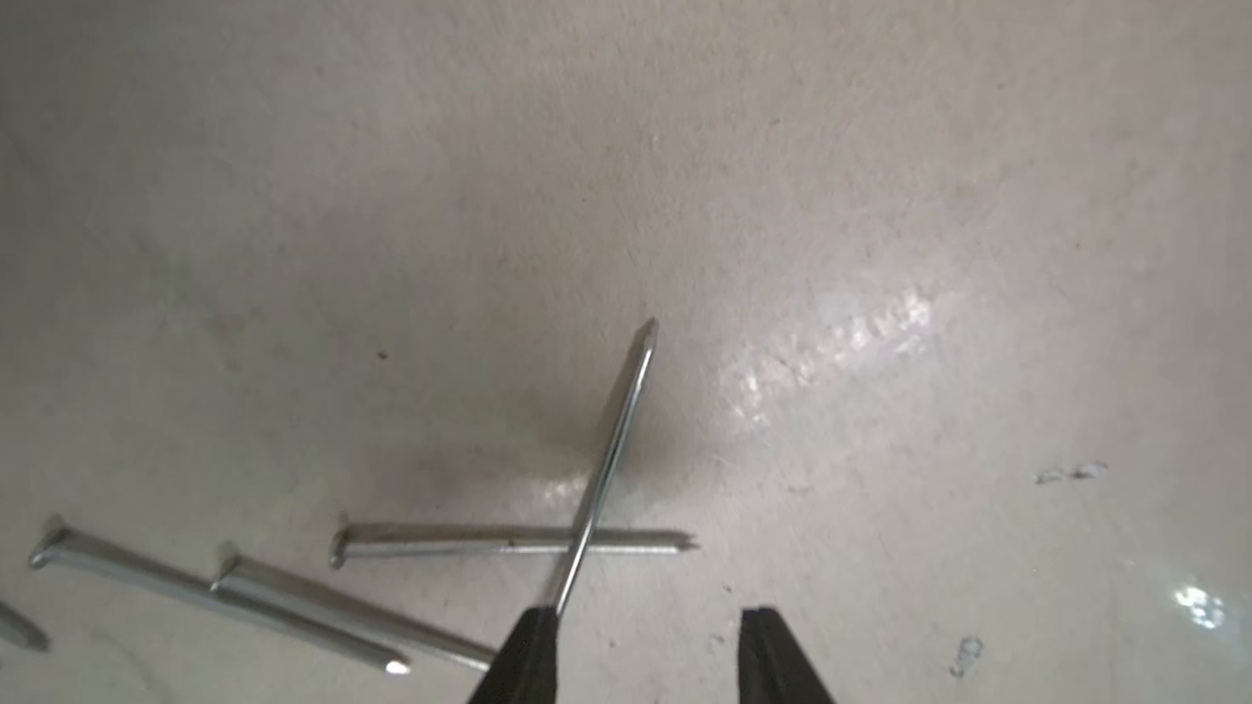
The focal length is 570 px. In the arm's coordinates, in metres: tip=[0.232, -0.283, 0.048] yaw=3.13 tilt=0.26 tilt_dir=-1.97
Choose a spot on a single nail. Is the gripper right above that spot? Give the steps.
Single nail: pixel (611, 454)
Where the gripper would land: (650, 535)
Offset right in the image ≈ -0.007 m
Offset up in the image ≈ 0.018 m
Image right, in the arm's axes = (cos(yaw), sin(yaw)) = (cos(3.13), sin(3.13)) = (-1.000, 0.012)
Image up, in the arm's axes = (-sin(yaw), cos(yaw)) = (-0.012, -1.000)
Move = offset right * image right + offset up * image up = -0.007 * (-1.000, 0.012) + 0.018 * (-0.012, -1.000) = (0.007, -0.018) m
Goal = tip + move = (0.232, -0.283) + (0.007, -0.018) = (0.239, -0.301) m
Distance to move = sqrt(0.007^2 + (-0.018)^2) = 0.019 m
Lined up (within 0.02 m)? 0.019 < 0.02, so yes
